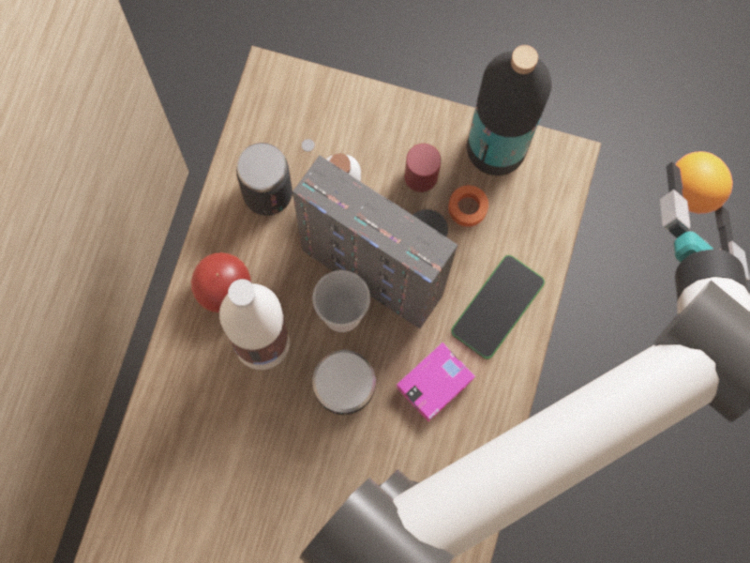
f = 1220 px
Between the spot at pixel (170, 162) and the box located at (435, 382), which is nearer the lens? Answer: box located at (435, 382)
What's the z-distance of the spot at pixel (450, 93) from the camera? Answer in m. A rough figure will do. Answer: 2.6
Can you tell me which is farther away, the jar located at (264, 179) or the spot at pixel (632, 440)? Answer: jar located at (264, 179)
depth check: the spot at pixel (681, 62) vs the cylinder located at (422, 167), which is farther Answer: spot at pixel (681, 62)
